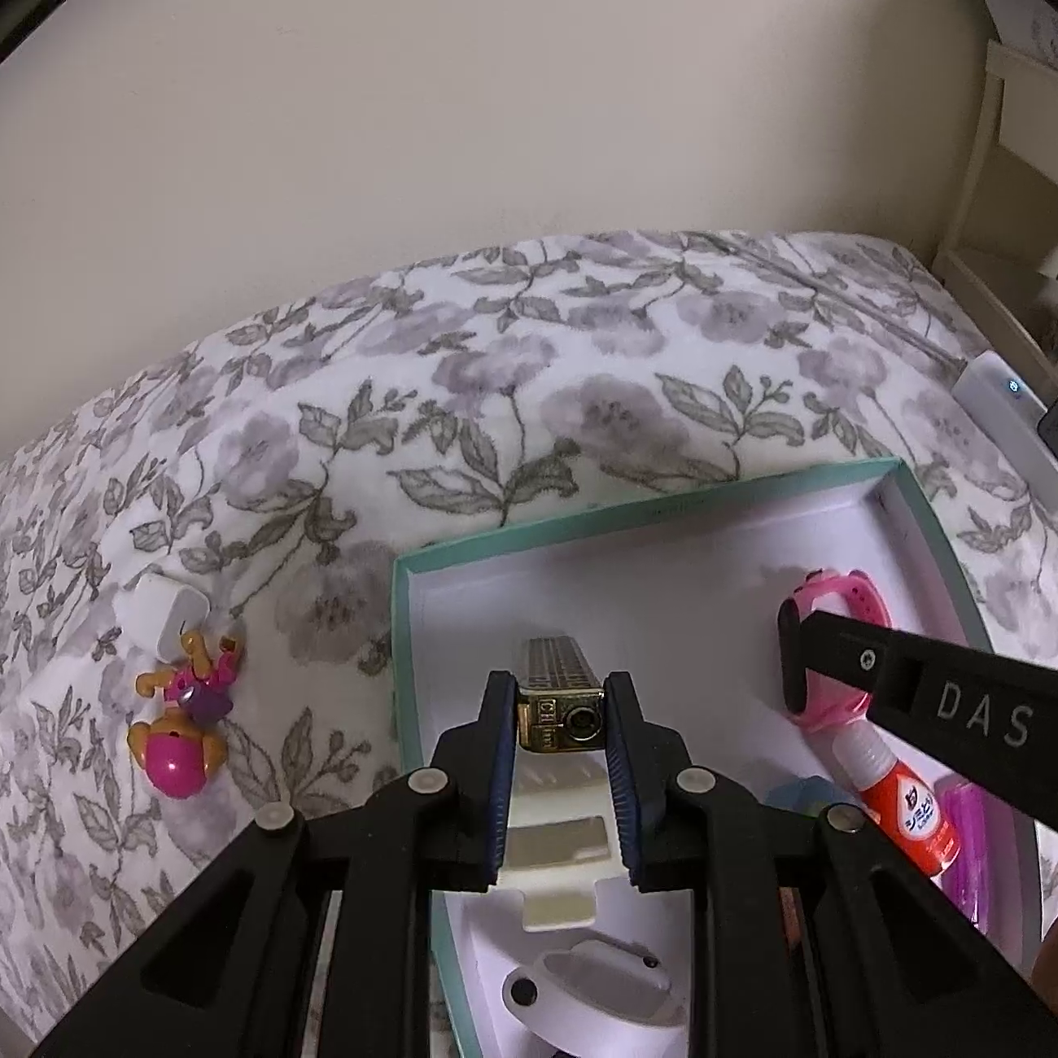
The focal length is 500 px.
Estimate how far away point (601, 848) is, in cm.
13.8
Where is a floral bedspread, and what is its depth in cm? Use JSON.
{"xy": [368, 420], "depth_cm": 26.4}
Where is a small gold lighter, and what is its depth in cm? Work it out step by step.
Pixel: (562, 718)
Edges: (519, 696), (602, 691)
Size in pixels = √((602 - 519)² + (696 - 691)²) = 83 px
True size ≈ 1.9 cm
Depth = focal length × true size / size in pixels = 500 × 1.9 / 83 = 11.4 cm
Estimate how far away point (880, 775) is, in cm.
14.0
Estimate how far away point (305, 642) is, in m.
0.208
